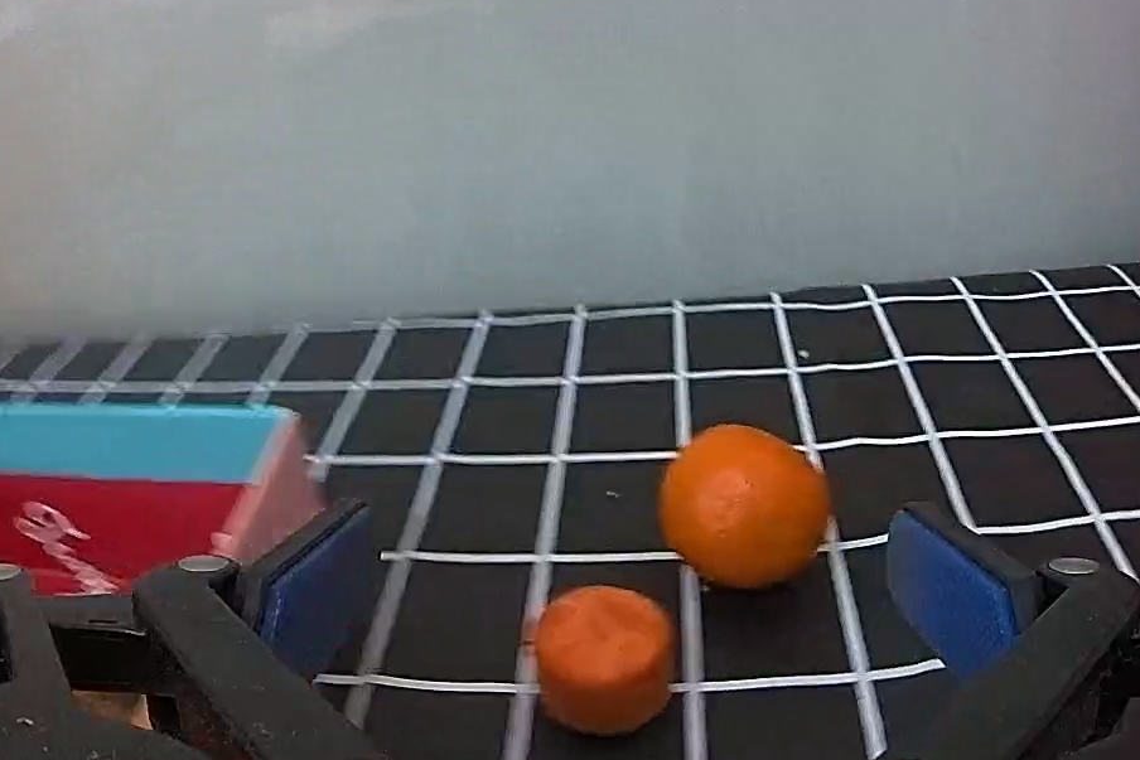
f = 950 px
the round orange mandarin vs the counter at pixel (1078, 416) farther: the counter
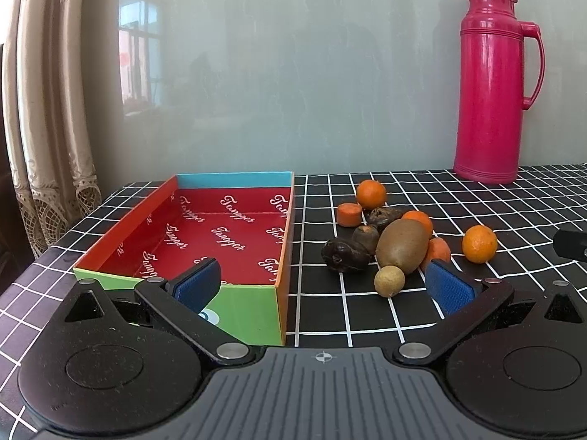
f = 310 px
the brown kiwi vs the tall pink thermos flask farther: the tall pink thermos flask
